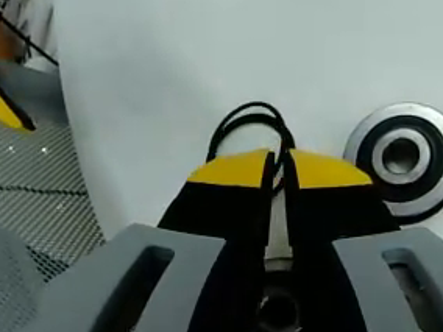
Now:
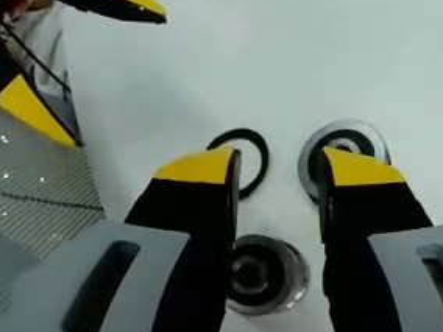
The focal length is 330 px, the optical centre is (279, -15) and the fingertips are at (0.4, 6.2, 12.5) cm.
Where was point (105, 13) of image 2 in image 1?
out of view
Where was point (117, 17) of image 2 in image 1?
out of view
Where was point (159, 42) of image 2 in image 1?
[151, 7]
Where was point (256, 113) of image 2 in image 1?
[266, 87]
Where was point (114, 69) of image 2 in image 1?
[100, 39]
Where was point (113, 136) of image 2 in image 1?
[98, 116]
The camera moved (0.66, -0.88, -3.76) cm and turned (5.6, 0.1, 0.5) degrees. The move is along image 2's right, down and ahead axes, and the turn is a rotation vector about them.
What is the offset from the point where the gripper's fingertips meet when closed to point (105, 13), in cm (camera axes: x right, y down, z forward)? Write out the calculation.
In image 1: out of view, so can't triangulate
Estimated depth ≈ 17.4 cm
Right of the camera ≈ -10.2 cm
Down from the camera ≈ 1.6 cm
Offset = (right, down, depth) − fingertips = (-10.2, 1.6, 17.4) − (0.4, 6.2, 12.5) = (-10.6, -4.6, 4.9) cm
Between the fingers? no
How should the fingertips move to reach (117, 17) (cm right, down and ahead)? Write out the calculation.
In image 1: out of view, so can't triangulate
Estimated depth ≈ 17.4 cm
Right of the camera ≈ -9.3 cm
Down from the camera ≈ 1.9 cm
Offset = (right, down, depth) − fingertips = (-9.3, 1.9, 17.4) − (0.4, 6.2, 12.5) = (-9.7, -4.3, 4.9) cm
Between the fingers? no
